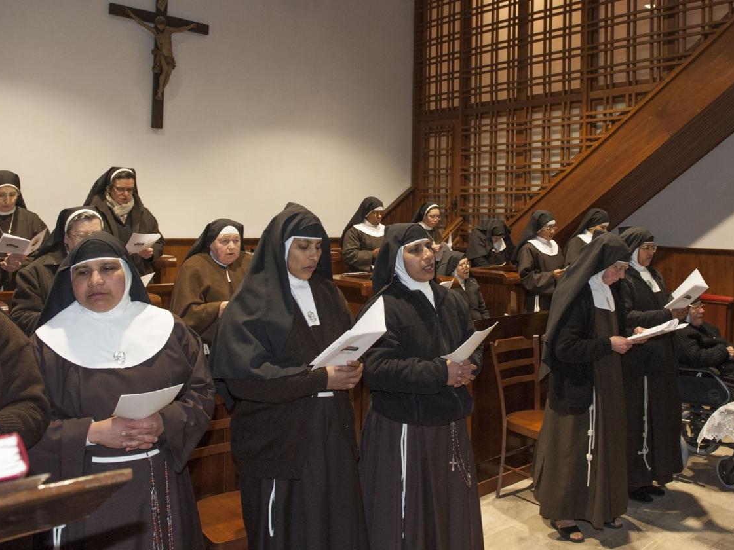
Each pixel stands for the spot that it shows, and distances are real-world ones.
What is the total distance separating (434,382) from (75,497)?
195cm

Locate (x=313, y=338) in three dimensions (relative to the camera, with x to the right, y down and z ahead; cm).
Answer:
(-21, 26, 276)

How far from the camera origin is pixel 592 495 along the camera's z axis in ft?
12.7

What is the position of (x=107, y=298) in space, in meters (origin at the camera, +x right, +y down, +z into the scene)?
(-0.87, 0.08, 2.31)

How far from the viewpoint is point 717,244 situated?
7.68 metres

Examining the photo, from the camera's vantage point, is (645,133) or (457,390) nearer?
(457,390)

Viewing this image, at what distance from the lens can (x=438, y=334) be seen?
10.0 ft

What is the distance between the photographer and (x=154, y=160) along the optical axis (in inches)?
306

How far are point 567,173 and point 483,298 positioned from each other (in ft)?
6.46

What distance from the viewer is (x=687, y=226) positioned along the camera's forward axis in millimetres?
7913

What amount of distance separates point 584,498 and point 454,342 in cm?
148

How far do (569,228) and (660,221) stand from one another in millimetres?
1122

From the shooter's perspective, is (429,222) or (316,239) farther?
(429,222)

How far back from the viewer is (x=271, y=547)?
2.59 metres

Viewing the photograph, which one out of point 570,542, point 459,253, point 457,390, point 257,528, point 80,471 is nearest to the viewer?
point 80,471

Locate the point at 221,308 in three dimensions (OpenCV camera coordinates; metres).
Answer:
(-0.88, 0.21, 4.20)

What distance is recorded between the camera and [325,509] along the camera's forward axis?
266 centimetres

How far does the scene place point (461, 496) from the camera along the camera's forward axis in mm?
3031

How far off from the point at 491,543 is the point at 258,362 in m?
2.09

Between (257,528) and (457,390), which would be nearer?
(257,528)

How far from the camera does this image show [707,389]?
16.7ft

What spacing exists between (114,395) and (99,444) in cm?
16

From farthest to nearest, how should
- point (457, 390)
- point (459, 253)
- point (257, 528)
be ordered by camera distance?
1. point (459, 253)
2. point (457, 390)
3. point (257, 528)
